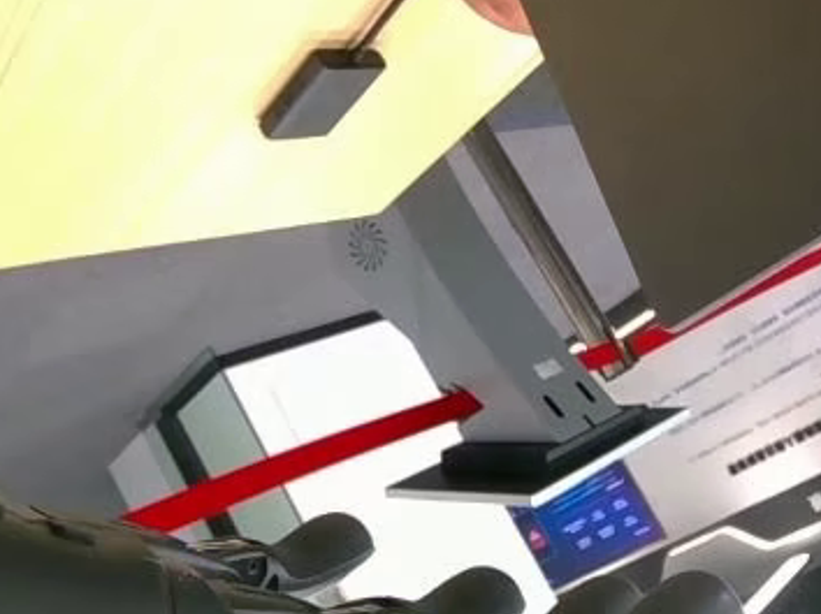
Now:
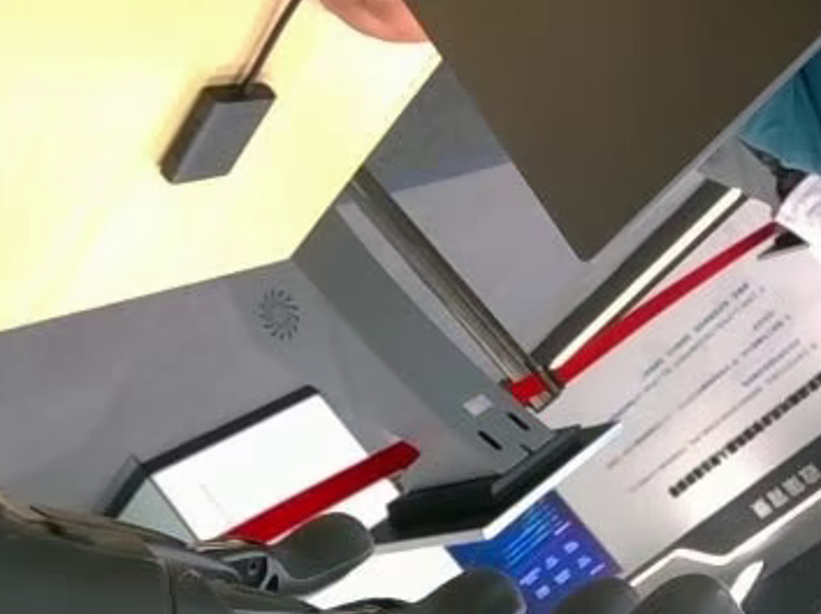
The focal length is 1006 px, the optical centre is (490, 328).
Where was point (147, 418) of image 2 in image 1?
[224, 320]
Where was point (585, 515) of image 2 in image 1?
[640, 477]
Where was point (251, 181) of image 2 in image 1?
[351, 143]
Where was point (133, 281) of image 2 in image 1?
[220, 222]
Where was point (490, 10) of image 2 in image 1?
[613, 41]
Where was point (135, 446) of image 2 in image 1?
[212, 340]
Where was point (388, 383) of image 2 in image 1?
[462, 332]
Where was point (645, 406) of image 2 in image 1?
[719, 380]
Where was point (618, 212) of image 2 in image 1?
[708, 286]
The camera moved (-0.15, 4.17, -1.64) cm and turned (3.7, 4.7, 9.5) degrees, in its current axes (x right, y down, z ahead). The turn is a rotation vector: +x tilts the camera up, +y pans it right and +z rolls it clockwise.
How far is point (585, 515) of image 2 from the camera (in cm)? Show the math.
Match in image 1: (640, 477)
Lens distortion: small
With the camera's turn undone = (640, 477) rotated by (-3.7, -4.7, -9.5) degrees = (586, 522)
Parallax in y = 522 - 515 = 7 px, too small to triangulate
Depth ≈ 691.3 cm
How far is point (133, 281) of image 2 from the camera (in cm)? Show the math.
Match in image 1: (220, 222)
Lens distortion: small
With the camera's turn undone = (220, 222) rotated by (-3.7, -4.7, -9.5) degrees = (122, 339)
Parallax in y = 339 - 281 = 58 px
Pixels from centre = 339 - 328 = 11 px
Depth = (focal length · move down - pixels from centre · move ahead) / parallax = (1006 · 4.17 - 11 · (-1.64)) / 58 = (4195.02 - (-18.04)) / 58 = 4213.06 / 58 = 72.6 cm
